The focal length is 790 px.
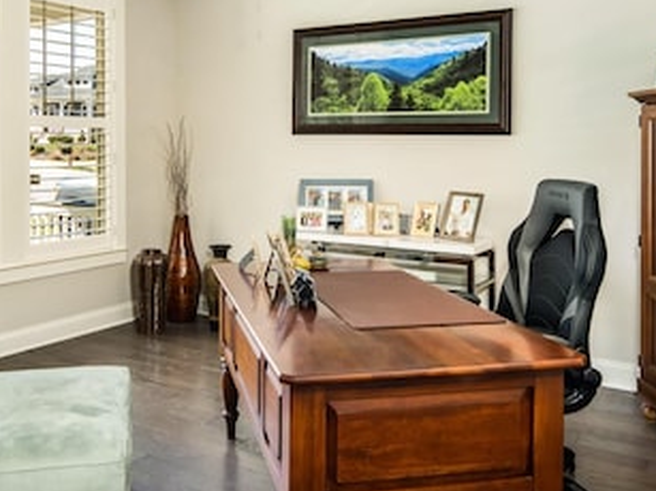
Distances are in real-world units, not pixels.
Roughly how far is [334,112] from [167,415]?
8.34ft

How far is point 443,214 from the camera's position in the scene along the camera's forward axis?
501cm

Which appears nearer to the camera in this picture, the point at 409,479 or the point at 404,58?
the point at 409,479

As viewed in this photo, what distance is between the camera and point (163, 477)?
3.07m

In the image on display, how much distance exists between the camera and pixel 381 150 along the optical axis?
5.33 m

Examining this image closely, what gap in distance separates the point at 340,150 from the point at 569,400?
10.2 feet

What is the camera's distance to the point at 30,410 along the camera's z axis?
2.38 meters

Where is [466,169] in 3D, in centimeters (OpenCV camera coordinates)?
(85, -46, 501)

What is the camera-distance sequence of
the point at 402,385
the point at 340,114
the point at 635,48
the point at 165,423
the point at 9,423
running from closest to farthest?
the point at 402,385, the point at 9,423, the point at 165,423, the point at 635,48, the point at 340,114

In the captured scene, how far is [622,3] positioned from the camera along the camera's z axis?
448cm

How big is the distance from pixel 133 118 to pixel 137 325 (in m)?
1.54

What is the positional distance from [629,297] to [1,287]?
375 centimetres

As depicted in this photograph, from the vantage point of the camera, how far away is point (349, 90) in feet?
17.7

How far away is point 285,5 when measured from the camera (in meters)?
5.67

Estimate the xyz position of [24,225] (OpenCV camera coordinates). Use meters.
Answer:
(-1.97, -0.13, 5.03)

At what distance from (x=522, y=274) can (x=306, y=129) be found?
2736mm

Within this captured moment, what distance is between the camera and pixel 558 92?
15.4ft

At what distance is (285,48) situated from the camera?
5709 mm

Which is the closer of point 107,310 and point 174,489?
point 174,489

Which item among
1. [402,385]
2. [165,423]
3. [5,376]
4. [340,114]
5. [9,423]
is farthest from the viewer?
[340,114]

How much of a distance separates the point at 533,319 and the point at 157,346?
2.81 m

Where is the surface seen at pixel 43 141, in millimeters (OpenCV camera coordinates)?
(-1897, -688, 5200)

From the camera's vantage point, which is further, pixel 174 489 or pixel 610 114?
pixel 610 114
